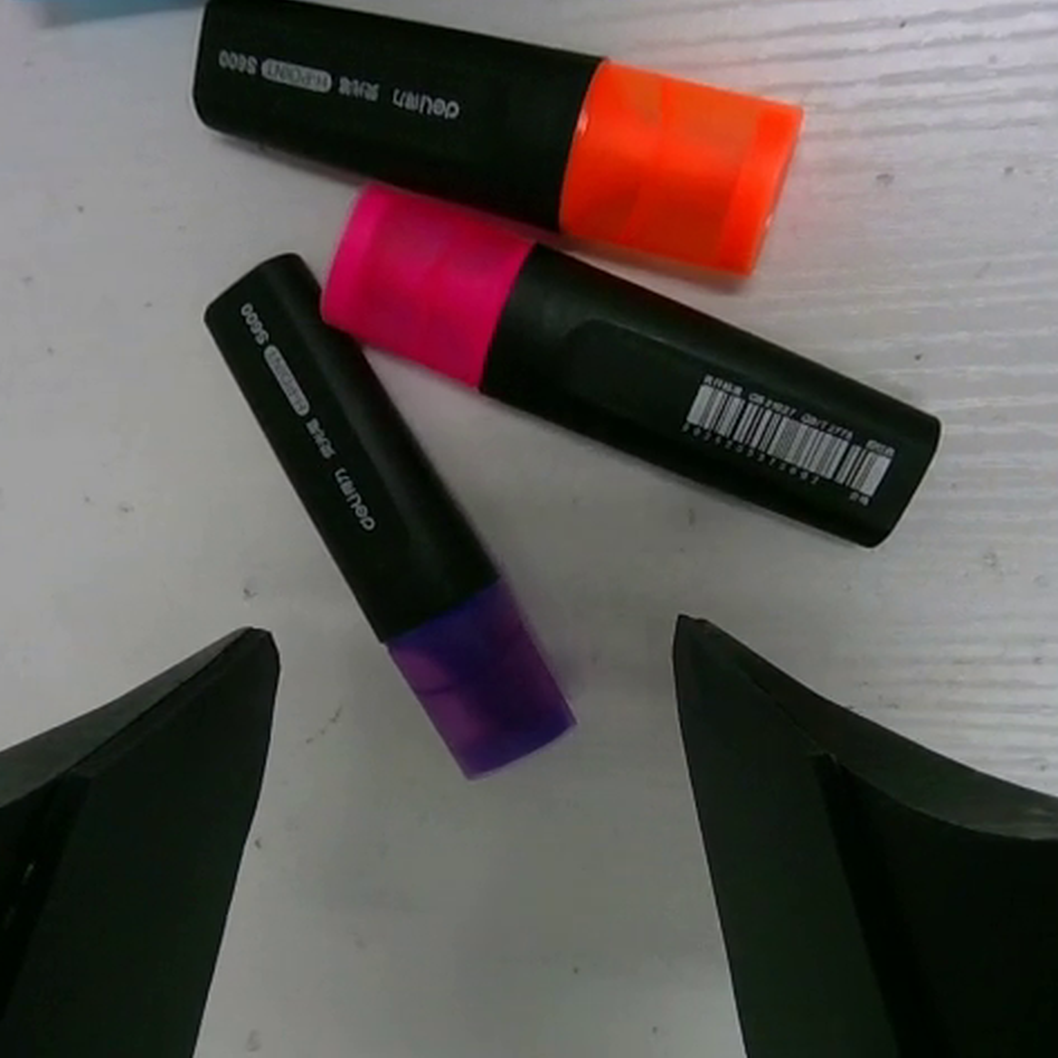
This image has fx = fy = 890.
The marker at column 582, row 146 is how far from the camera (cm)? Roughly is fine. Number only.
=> 14
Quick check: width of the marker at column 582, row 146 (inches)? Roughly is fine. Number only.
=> 1
